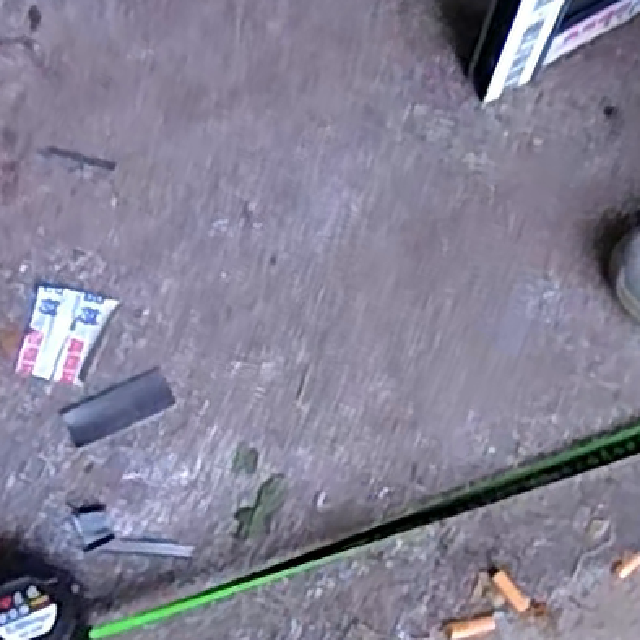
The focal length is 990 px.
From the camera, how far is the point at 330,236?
2.444 ft

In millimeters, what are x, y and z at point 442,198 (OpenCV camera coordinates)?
(94, -93, 765)

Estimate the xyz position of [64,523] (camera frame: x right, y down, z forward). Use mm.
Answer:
(-177, 141, 672)

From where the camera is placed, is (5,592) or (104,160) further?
(104,160)

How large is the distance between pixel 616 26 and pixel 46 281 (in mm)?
494

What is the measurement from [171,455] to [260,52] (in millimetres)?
327

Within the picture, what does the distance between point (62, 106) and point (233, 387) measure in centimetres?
26.0

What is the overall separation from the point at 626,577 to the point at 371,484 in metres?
0.180

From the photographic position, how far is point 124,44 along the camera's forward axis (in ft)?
2.589

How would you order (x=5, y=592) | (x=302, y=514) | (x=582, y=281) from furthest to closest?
1. (x=582, y=281)
2. (x=302, y=514)
3. (x=5, y=592)

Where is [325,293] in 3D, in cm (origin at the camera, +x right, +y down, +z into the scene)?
(0.4, -1.9, 73.0)

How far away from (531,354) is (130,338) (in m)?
0.292

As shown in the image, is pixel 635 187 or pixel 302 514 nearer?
pixel 302 514

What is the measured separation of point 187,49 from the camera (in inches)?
30.91

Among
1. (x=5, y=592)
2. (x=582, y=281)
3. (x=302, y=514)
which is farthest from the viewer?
(x=582, y=281)

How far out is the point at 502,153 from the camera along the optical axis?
0.777 metres

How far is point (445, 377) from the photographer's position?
2.352 ft

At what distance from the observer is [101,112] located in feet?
2.502

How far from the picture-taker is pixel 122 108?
30.11 inches

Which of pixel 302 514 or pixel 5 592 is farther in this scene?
pixel 302 514

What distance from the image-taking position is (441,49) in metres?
0.791

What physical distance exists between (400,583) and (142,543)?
0.178 m

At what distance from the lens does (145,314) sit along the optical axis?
71.2 centimetres
